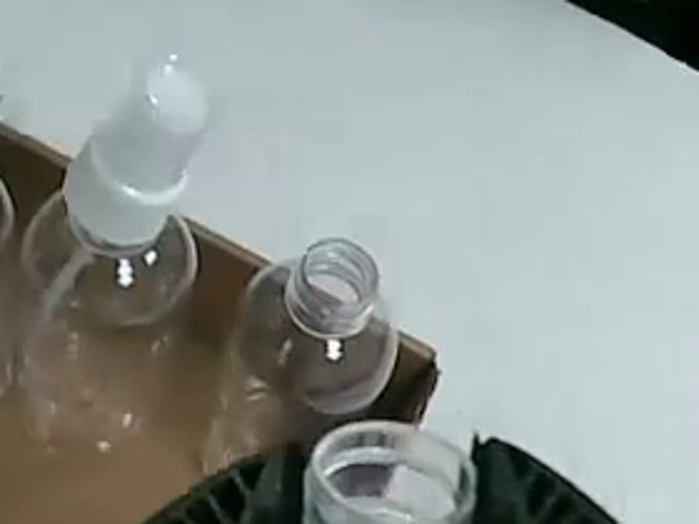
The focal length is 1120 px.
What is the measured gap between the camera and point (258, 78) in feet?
1.444

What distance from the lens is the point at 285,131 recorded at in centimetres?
42.9

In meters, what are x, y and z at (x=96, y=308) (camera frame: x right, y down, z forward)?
(-0.061, 0.011, 0.279)

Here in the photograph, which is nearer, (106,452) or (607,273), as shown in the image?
(106,452)

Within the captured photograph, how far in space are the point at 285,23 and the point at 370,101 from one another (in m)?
0.048

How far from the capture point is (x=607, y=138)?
0.463 meters

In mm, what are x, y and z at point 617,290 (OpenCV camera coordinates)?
(102, 11, 420)

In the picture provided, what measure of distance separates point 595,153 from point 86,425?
0.237 meters

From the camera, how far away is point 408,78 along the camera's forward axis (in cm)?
45.7

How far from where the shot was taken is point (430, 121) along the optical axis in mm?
448

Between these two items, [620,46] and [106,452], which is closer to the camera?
[106,452]

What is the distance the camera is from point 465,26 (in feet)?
1.579

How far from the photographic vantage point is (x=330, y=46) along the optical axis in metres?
0.458

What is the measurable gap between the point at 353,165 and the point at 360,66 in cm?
5.1

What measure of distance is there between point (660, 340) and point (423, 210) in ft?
0.332

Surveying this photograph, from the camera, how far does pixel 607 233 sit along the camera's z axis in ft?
1.425

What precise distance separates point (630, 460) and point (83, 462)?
0.591 feet

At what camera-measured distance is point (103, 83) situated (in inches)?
16.62

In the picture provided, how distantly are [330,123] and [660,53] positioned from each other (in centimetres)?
16.3

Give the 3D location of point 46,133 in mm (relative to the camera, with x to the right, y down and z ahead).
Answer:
(-104, -44, 403)
